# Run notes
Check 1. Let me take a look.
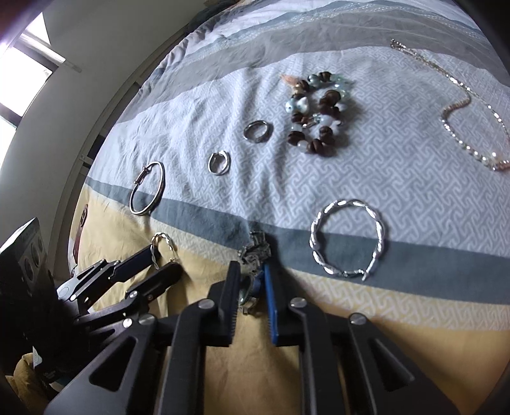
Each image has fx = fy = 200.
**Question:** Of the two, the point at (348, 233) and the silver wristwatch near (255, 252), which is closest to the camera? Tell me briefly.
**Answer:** the point at (348, 233)

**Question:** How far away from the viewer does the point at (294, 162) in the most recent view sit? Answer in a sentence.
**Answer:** That's 11.4 cm.

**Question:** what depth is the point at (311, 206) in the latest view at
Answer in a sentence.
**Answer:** It's 10.0 cm away.

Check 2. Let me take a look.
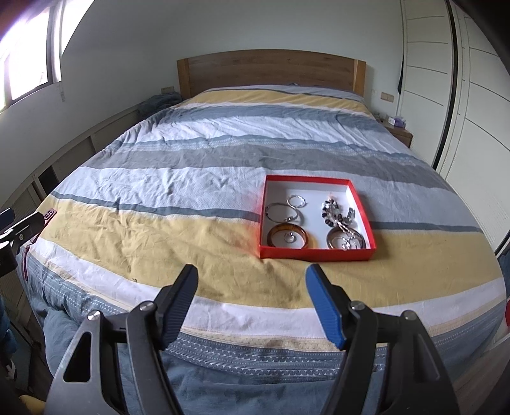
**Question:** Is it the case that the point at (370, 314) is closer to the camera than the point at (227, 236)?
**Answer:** yes

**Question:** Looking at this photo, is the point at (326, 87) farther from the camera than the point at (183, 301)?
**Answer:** yes

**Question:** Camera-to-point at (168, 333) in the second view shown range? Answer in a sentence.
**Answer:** It's about 6.4 cm away.

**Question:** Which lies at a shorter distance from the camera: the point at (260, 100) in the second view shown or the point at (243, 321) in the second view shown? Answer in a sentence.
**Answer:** I'd say the point at (243, 321) in the second view shown.

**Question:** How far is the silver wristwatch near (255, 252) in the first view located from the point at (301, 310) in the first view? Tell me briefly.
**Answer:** Around 4.5 cm, point to point.

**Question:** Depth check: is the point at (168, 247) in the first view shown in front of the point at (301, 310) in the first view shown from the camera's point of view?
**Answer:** no

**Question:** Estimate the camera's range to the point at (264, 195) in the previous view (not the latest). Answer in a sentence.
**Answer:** It's 11.8 cm away.

